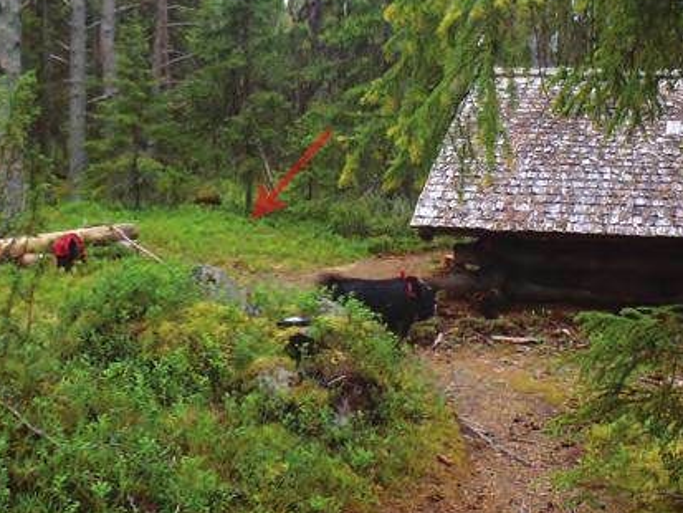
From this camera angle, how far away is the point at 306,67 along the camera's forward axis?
64.4ft

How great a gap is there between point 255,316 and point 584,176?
21.1 feet

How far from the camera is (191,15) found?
26500mm

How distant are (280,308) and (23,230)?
2492 mm

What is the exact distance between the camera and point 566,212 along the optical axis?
10488mm

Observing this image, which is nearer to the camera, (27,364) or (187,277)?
(27,364)

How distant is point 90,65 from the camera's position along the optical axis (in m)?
27.6

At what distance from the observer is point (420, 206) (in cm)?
1094

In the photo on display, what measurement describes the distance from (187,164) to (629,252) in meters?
13.4

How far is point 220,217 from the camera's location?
18.3 metres

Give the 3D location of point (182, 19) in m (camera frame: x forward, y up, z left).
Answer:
(27.11, 9.25, 6.17)

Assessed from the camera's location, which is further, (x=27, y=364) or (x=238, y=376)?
(x=238, y=376)

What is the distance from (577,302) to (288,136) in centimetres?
1057

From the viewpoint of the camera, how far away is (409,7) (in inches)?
150

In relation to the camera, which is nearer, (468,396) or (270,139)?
(468,396)

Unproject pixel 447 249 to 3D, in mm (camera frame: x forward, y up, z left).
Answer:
(17164, 207, -2556)

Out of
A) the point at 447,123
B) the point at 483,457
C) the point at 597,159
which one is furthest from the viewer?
the point at 597,159

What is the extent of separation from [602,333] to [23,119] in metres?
4.99

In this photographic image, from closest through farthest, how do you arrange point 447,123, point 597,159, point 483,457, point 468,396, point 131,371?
point 447,123
point 131,371
point 483,457
point 468,396
point 597,159

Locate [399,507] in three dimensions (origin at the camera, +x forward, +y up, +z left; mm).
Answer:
(5191, -1749, -411)

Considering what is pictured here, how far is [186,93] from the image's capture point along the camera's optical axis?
64.0ft

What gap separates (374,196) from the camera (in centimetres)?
1945

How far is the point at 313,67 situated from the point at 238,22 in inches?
93.0
